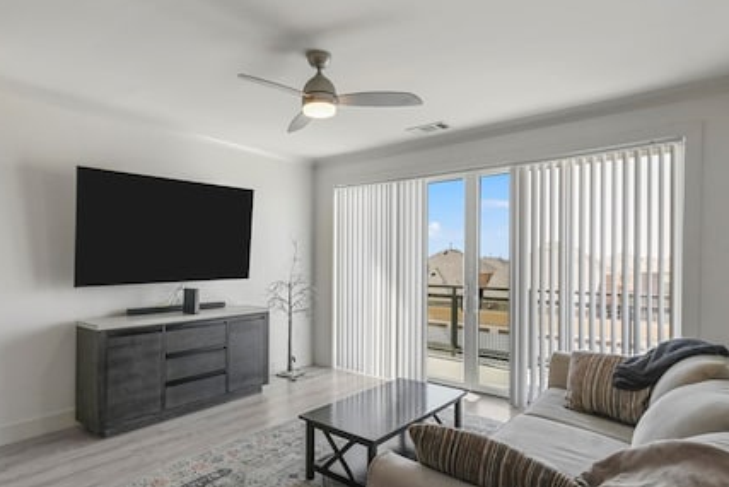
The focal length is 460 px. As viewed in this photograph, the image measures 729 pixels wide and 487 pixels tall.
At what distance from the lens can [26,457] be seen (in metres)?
2.76

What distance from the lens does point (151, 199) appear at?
3669 millimetres

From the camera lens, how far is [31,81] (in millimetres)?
2986

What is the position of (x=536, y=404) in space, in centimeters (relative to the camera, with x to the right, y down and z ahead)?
(104, 98, 282)

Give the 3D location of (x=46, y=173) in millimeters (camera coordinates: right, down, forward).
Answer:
(-2380, -520, 3267)

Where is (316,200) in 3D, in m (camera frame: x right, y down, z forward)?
(-0.61, -0.52, 5.60)

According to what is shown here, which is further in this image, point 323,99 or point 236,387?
point 236,387

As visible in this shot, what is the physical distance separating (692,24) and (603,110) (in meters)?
1.22

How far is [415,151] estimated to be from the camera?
4766 millimetres

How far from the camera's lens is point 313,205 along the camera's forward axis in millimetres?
5613

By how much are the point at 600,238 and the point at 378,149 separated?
2327mm

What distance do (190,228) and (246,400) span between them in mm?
1645

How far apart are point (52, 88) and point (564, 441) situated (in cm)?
390

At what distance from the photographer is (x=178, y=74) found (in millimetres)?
2920

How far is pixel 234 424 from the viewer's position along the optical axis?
3425mm

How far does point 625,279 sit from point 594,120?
1265mm

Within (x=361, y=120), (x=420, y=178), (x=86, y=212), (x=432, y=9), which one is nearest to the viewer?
(x=432, y=9)

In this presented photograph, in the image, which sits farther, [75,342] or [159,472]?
[75,342]

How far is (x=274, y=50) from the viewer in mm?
2617

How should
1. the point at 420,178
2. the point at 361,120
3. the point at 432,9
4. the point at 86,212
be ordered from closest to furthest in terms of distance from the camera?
1. the point at 432,9
2. the point at 86,212
3. the point at 361,120
4. the point at 420,178

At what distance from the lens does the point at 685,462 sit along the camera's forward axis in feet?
3.86

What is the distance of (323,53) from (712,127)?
107 inches
